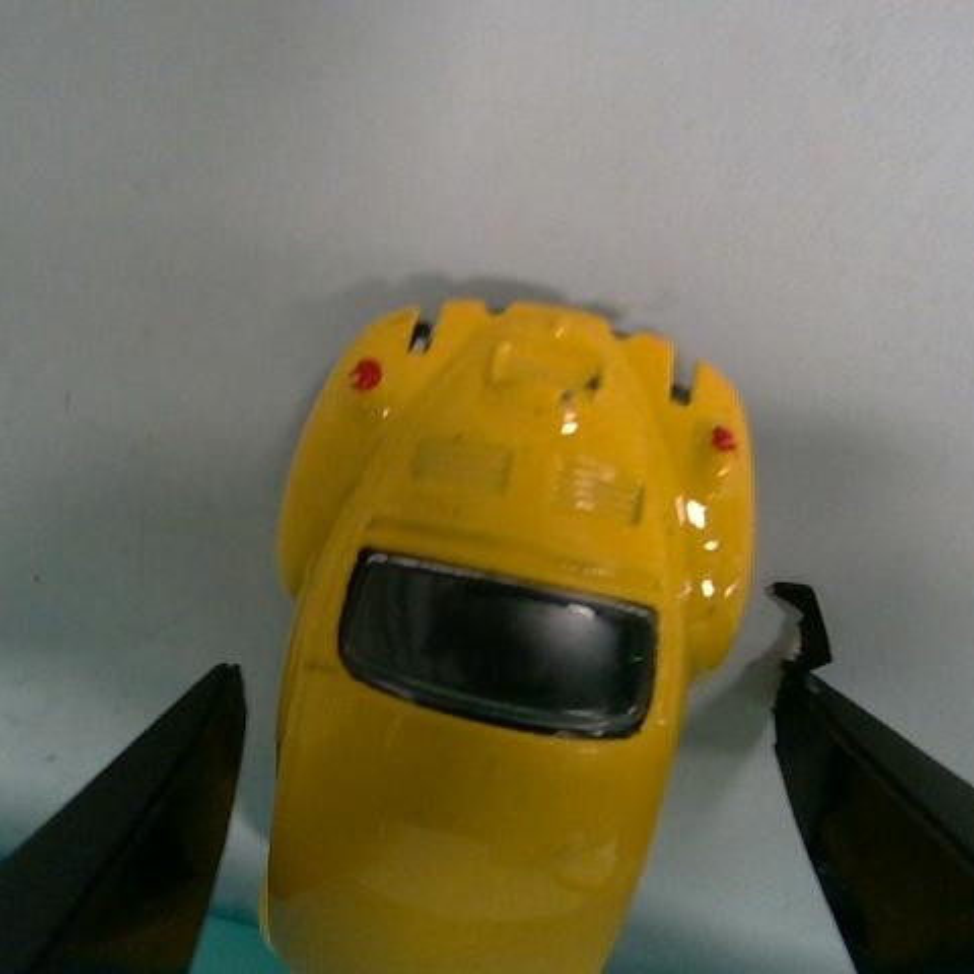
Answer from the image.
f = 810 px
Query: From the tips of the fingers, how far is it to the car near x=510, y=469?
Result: 3.8 centimeters.
